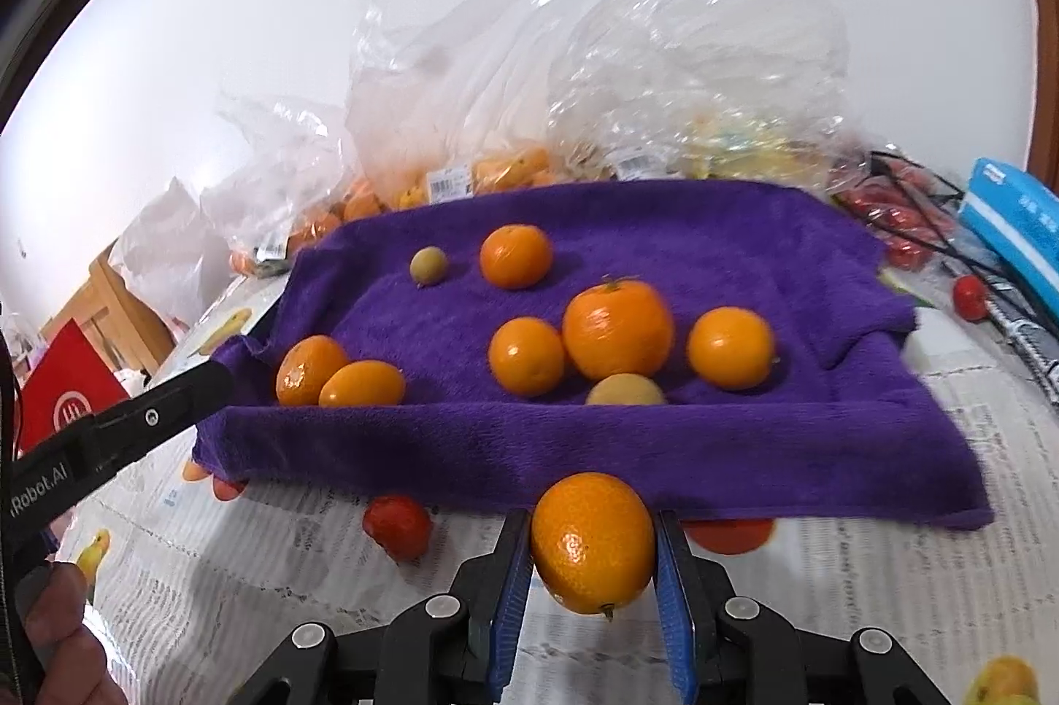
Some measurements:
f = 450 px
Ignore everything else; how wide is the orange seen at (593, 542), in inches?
1.2
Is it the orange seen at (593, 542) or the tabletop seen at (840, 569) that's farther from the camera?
tabletop
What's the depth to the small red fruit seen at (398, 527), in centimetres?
13.5
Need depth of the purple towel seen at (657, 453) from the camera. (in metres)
0.133
